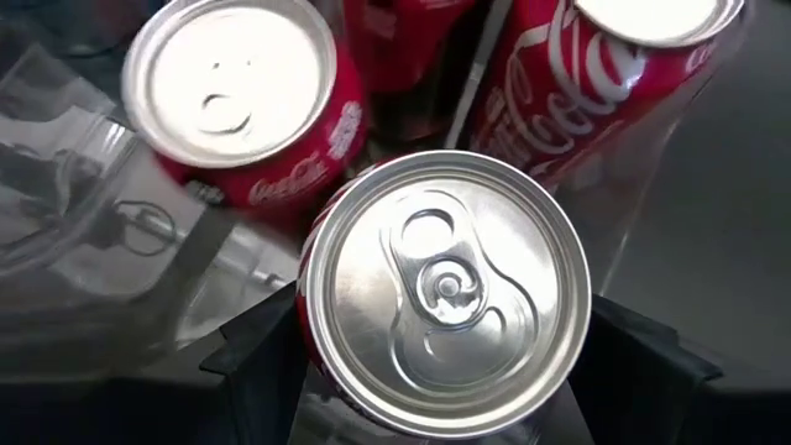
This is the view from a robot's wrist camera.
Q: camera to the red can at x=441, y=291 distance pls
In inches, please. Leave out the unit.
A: 3.1
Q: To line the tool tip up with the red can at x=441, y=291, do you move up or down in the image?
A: up
